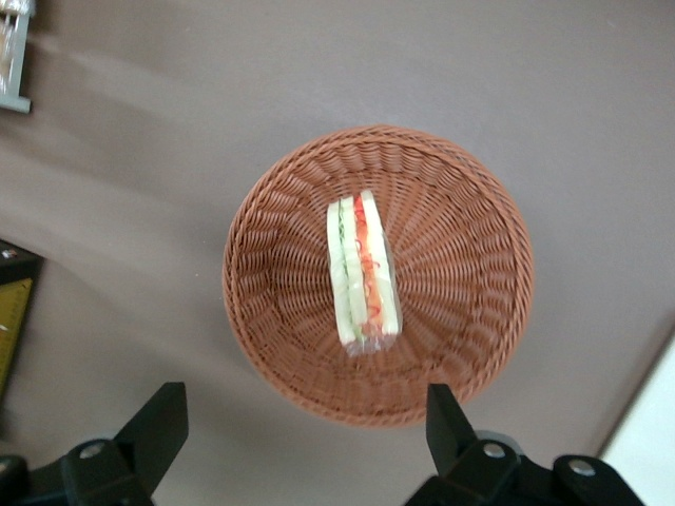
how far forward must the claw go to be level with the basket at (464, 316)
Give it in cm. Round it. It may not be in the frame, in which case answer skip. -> ~26 cm
